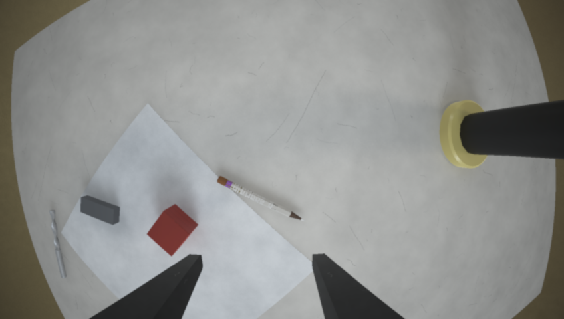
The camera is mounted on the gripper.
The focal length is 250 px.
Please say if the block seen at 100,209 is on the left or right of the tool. left
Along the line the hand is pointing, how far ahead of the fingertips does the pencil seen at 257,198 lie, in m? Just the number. 0.146
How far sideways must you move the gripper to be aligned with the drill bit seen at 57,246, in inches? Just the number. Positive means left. 12.3
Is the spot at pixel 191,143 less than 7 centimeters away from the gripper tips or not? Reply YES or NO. NO
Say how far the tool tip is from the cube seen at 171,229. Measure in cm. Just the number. 15.1
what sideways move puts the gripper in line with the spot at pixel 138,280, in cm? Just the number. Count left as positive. 16.8
